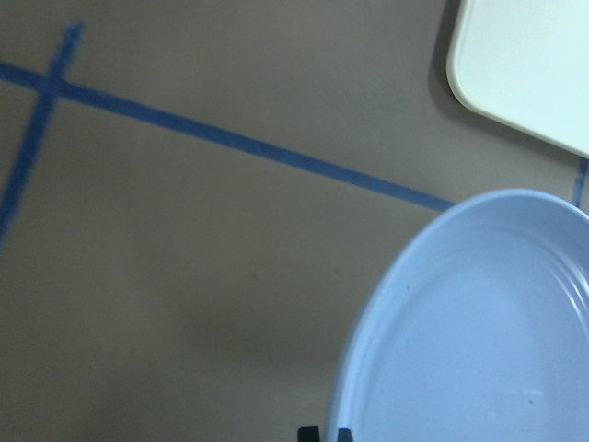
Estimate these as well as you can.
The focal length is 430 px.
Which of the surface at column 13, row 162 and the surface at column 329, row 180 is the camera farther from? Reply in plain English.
Of the pair the surface at column 13, row 162 and the surface at column 329, row 180, the one farther out is the surface at column 329, row 180.

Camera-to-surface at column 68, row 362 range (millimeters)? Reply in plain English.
The estimated depth of the surface at column 68, row 362 from the camera is 260 millimeters.

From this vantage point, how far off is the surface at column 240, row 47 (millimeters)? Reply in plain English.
The distance between the camera and the surface at column 240, row 47 comes out to 296 millimeters.

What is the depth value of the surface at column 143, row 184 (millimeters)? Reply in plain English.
The depth at the surface at column 143, row 184 is 274 millimeters.

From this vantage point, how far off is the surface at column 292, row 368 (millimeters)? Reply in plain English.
The camera sees the surface at column 292, row 368 at a depth of 301 millimeters.

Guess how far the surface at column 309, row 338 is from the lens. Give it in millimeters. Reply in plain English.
The depth of the surface at column 309, row 338 is 306 millimeters.

